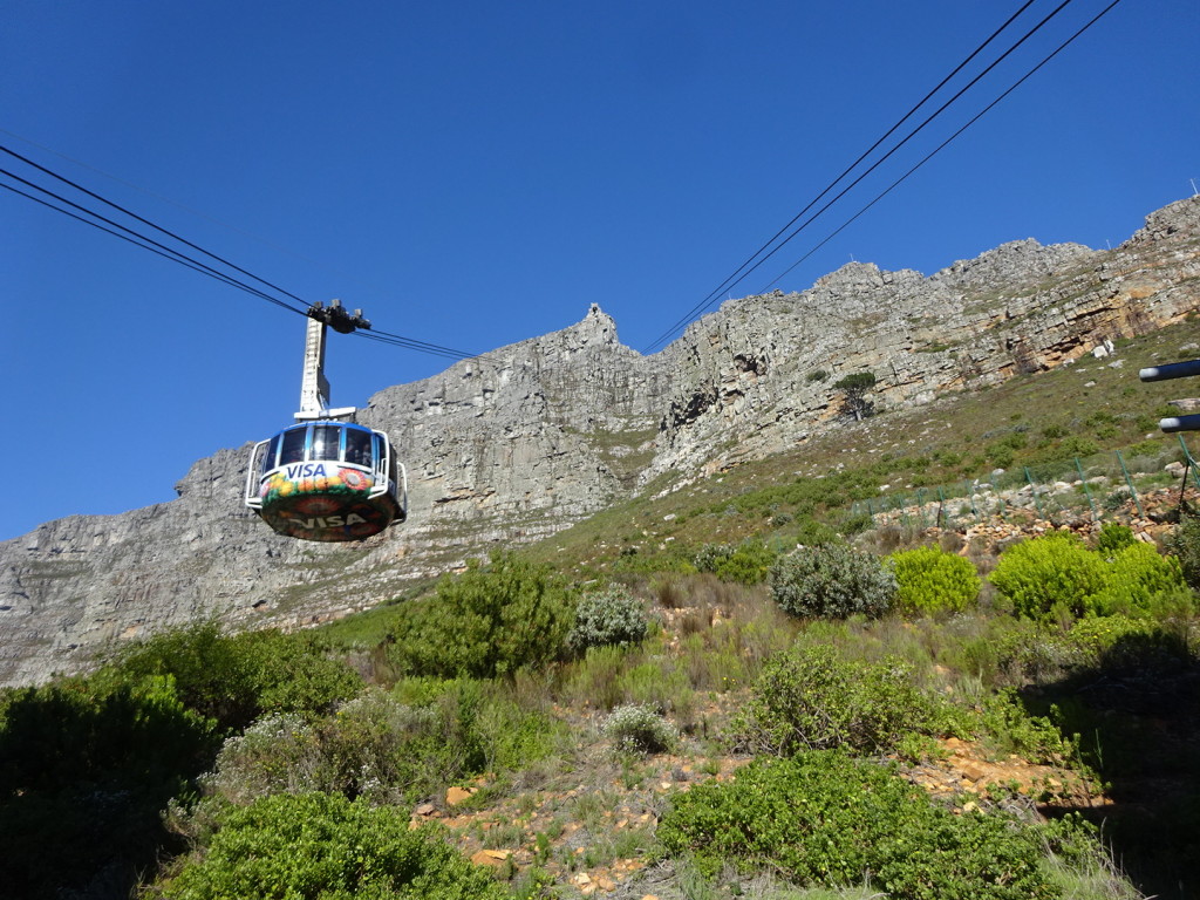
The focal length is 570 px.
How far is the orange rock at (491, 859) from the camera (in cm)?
491.4
